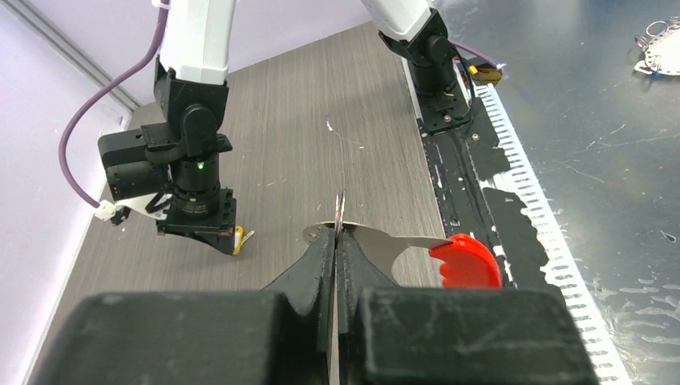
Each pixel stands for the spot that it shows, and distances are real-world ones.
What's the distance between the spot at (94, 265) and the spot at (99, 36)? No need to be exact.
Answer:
0.52 m
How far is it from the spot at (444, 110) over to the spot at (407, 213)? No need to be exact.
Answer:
0.18 m
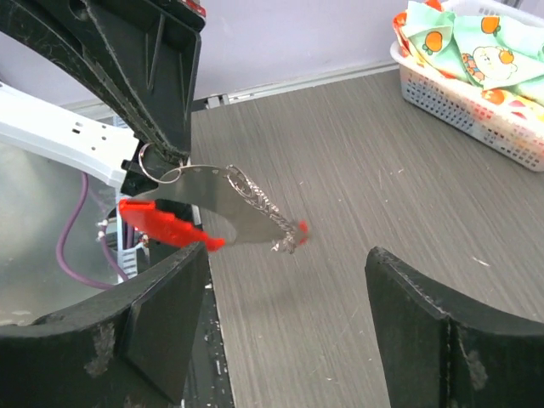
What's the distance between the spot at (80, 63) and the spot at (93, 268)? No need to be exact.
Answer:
0.42 m
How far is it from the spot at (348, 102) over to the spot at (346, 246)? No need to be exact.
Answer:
0.30 m
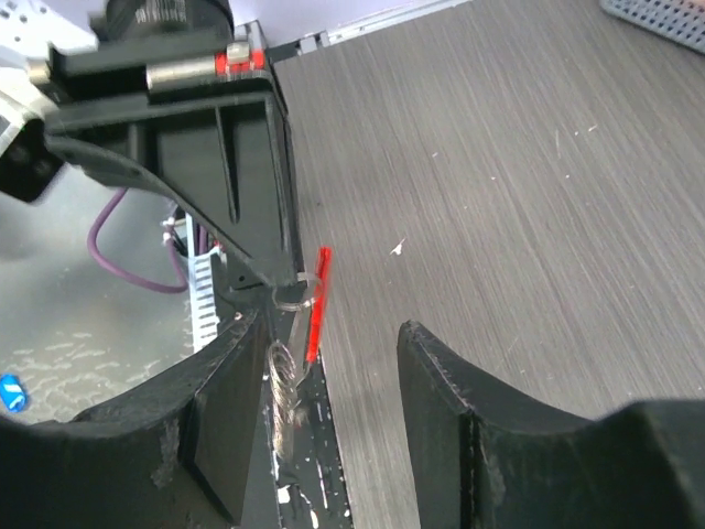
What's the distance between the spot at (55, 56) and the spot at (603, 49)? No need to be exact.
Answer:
0.57 m
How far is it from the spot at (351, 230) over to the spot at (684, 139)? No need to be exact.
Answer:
0.35 m
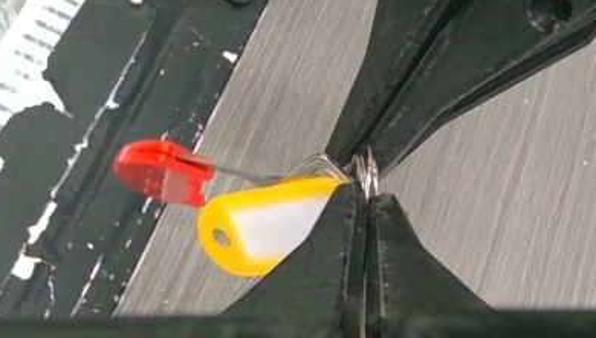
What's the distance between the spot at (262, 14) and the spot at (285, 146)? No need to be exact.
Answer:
0.09 m
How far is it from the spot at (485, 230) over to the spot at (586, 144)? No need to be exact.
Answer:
0.12 m
